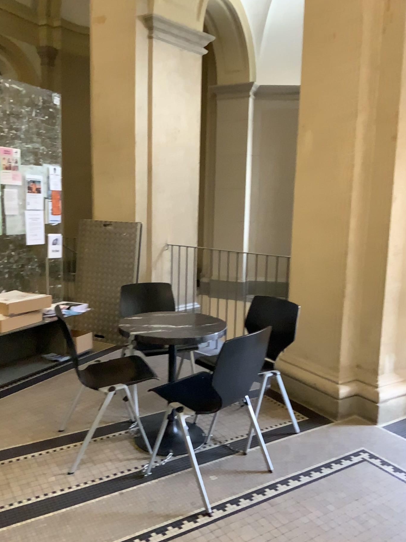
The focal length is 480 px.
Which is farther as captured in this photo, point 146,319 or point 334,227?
point 334,227

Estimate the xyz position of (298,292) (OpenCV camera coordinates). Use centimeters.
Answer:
(71, 16, 358)

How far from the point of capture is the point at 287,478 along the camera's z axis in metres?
2.50

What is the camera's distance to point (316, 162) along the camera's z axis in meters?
3.38

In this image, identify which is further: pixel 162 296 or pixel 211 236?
pixel 211 236

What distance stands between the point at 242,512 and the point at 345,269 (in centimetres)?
173

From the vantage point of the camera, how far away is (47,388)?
3636 mm

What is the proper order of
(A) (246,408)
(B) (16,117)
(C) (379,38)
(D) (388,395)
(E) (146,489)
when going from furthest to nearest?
(B) (16,117)
(D) (388,395)
(C) (379,38)
(A) (246,408)
(E) (146,489)

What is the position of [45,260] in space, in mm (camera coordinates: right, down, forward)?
(-1452, -93, 4426)

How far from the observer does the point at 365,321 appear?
331 centimetres

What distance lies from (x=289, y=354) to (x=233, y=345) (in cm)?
148

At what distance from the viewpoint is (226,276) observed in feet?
15.2

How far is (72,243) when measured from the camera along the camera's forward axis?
15.9ft

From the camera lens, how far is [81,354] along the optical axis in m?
4.34

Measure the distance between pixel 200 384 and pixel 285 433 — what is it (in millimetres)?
861

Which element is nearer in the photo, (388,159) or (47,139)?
(388,159)

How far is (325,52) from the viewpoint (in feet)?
10.7

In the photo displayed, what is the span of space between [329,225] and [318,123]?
706 mm

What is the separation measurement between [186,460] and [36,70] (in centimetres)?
358

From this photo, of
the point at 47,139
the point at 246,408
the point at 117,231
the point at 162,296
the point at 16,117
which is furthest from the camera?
the point at 117,231

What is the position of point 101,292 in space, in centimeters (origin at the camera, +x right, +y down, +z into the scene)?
(-103, 22, 488)

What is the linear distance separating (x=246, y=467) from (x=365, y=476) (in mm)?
628

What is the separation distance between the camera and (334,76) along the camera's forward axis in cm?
323
